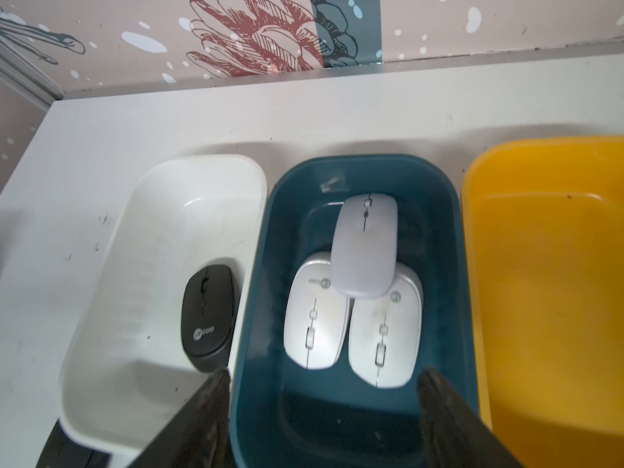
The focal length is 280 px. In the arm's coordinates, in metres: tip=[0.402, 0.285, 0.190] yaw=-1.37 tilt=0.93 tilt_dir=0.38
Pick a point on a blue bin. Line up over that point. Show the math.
Blue bin: pixel (315, 422)
Spot straight below the gripper: (371, 372)
Offset right in the image ≈ -0.051 m
Offset up in the image ≈ -0.036 m
Image right, in the arm's axes = (cos(yaw), sin(yaw)) = (cos(-1.37), sin(-1.37)) = (0.199, -0.980)
Image up, in the arm's axes = (-sin(yaw), cos(yaw)) = (0.980, 0.199)
Move = offset right · image right + offset up · image up = -0.051 · (0.199, -0.980) + (-0.036) · (0.980, 0.199) = (-0.045, 0.043) m
New position = tip + move = (0.402, 0.285) + (-0.045, 0.043) = (0.357, 0.328) m
Length of the move = √((-0.045)² + 0.043²) = 0.062 m
Lined up to begin with (within 0.02 m)? 0.062 ≥ 0.02, so no
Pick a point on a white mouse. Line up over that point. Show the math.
White mouse: pixel (387, 318)
Spot straight below the gripper: (371, 372)
Offset right in the image ≈ 0.017 m
Offset up in the image ≈ 0.038 m
Image right, in the arm's axes = (cos(yaw), sin(yaw)) = (cos(-1.37), sin(-1.37)) = (0.199, -0.980)
Image up, in the arm's axes = (-sin(yaw), cos(yaw)) = (0.980, 0.199)
Move = offset right · image right + offset up · image up = 0.017 · (0.199, -0.980) + 0.038 · (0.980, 0.199) = (0.041, -0.009) m
New position = tip + move = (0.402, 0.285) + (0.041, -0.009) = (0.443, 0.276) m
Length of the move = √(0.041² + (-0.009)²) = 0.042 m
Lined up to begin with (within 0.02 m)? 0.042 ≥ 0.02, so no
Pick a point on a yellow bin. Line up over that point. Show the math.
Yellow bin: pixel (595, 220)
Spot straight below the gripper: (371, 372)
Offset right in the image ≈ 0.209 m
Offset up in the image ≈ 0.118 m
Image right, in the arm's axes = (cos(yaw), sin(yaw)) = (cos(-1.37), sin(-1.37)) = (0.199, -0.980)
Image up, in the arm's axes = (-sin(yaw), cos(yaw)) = (0.980, 0.199)
Move = offset right · image right + offset up · image up = 0.209 · (0.199, -0.980) + 0.118 · (0.980, 0.199) = (0.157, -0.181) m
New position = tip + move = (0.402, 0.285) + (0.157, -0.181) = (0.559, 0.104) m
Length of the move = √(0.157² + (-0.181)²) = 0.240 m
Lined up to begin with (within 0.02 m)? 0.240 ≥ 0.02, so no
